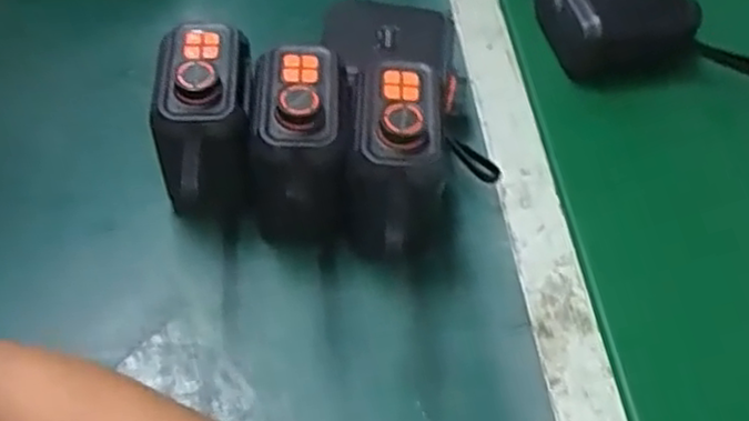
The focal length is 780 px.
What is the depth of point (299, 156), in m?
0.443
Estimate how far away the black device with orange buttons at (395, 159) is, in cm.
46.3
